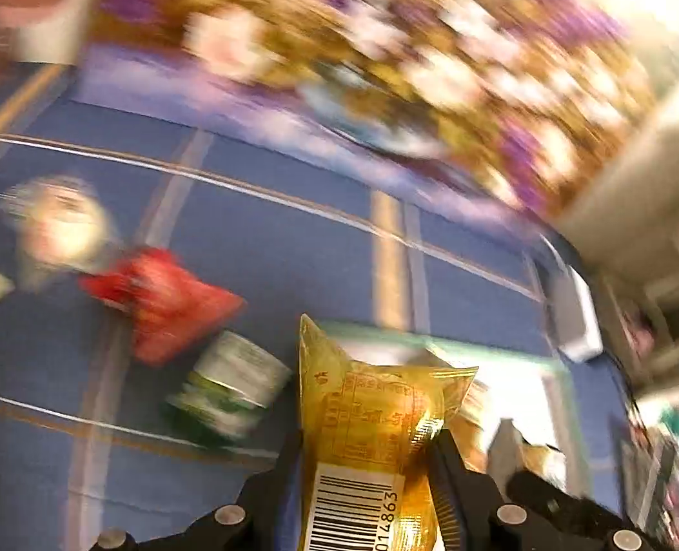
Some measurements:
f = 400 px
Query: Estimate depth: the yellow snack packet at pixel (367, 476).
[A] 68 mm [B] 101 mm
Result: [B]
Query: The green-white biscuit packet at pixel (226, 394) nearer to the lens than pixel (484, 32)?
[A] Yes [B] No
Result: [A]
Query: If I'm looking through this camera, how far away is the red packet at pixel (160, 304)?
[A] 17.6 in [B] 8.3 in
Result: [B]
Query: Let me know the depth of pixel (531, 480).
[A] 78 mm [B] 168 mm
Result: [B]
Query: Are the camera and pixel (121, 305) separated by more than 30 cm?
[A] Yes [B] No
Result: [B]
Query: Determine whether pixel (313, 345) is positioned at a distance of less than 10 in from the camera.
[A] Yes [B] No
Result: [A]
